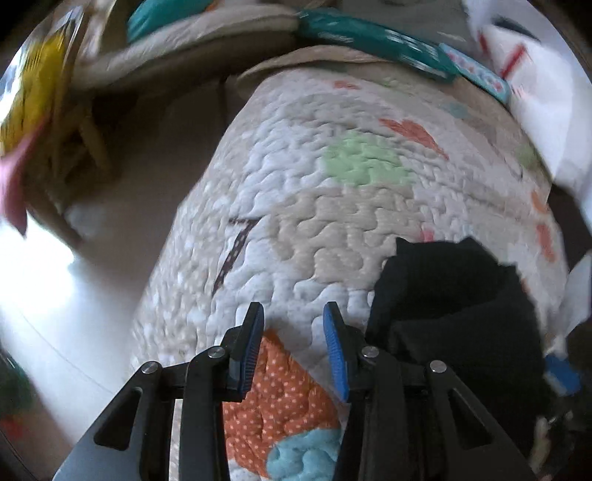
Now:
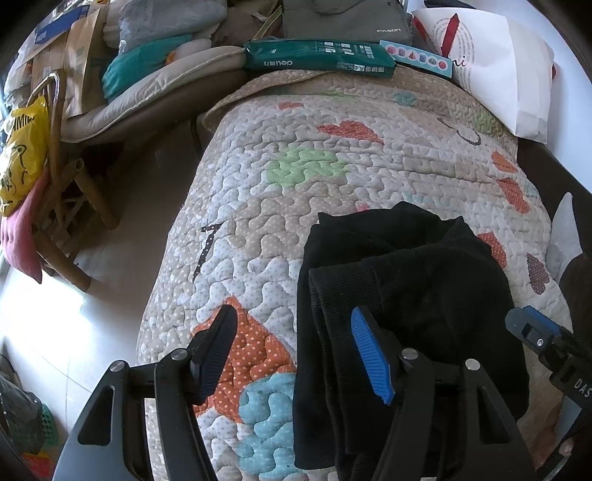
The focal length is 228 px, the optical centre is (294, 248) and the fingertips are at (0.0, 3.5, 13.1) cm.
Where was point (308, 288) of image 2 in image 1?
[385, 343]
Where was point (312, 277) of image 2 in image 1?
[402, 333]
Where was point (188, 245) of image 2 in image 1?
[207, 239]
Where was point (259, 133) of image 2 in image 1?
[312, 108]
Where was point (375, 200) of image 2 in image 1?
[438, 225]
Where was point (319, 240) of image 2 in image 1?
[406, 282]
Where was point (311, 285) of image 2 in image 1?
[396, 342]
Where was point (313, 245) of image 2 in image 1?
[397, 288]
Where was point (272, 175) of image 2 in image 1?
[331, 166]
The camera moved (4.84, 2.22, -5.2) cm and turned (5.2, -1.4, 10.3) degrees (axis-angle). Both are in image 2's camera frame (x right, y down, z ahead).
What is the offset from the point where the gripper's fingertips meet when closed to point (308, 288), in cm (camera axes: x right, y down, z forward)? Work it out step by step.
In image 1: (385, 343)
Lens distortion: too large to triangulate
Estimated depth ≈ 14.7 cm
Right of the camera = (x - centre x) × depth / focal length = (308 - 294) × 14.7 / 228 = 0.9 cm
Down from the camera = (y - centre y) × depth / focal length = (288 - 248) × 14.7 / 228 = 2.6 cm
From the fingertips = (right, down, depth) - fingertips = (0.9, 2.6, 14.7) - (0.0, 3.5, 13.1) = (0.9, -0.9, 1.6) cm
Between the fingers? no
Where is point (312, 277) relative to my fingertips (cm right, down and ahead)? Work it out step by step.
In image 1: (402, 333)
Lens distortion: too large to triangulate
Estimated depth ≈ 13.8 cm
Right of the camera = (x - centre x) × depth / focal length = (312 - 294) × 13.8 / 228 = 1.1 cm
Down from the camera = (y - centre y) × depth / focal length = (277 - 248) × 13.8 / 228 = 1.8 cm
From the fingertips = (right, down, depth) - fingertips = (1.1, 1.8, 13.8) - (0.0, 3.5, 13.1) = (1.1, -1.7, 0.7) cm
Between the fingers? maybe
